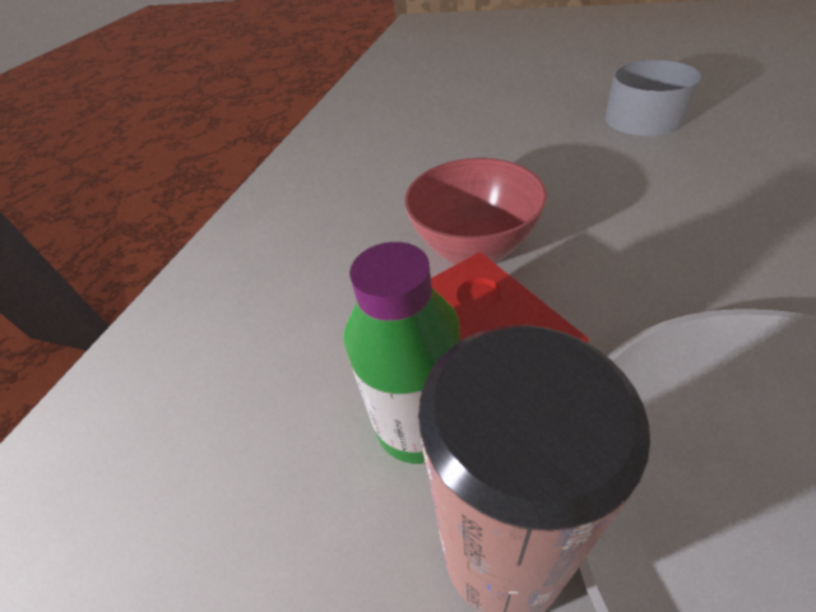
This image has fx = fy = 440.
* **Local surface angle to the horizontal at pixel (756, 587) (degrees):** 0
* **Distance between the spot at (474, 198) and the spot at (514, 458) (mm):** 291
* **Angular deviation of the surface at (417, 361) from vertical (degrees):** 27
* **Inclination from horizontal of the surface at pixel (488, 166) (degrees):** 76
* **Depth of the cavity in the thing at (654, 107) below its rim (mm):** 38
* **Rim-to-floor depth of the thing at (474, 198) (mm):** 44
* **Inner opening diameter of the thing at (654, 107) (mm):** 72
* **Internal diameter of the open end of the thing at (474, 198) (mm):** 95
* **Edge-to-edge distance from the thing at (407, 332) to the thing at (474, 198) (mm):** 81
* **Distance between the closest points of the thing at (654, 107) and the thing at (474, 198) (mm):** 172
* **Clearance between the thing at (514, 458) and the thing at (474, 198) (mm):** 141
